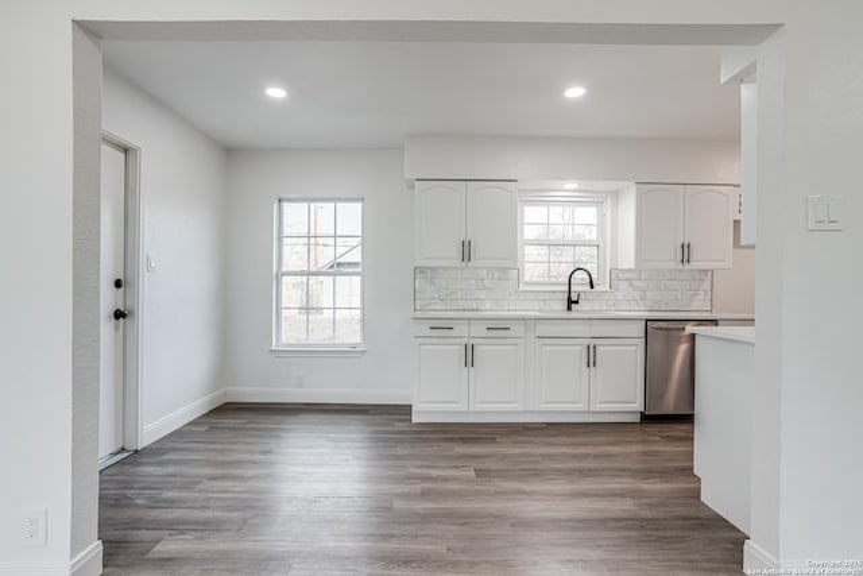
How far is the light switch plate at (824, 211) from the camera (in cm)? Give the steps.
Edges: (806, 214), (842, 214)
Real size ≈ 13.1 cm
Size in the image = 842 − 806 = 36 px
Focal length ≈ 450 px
Distance from the camera = focal length × real size / size in the image = 450 × 13.1 / 36 = 163.8 cm
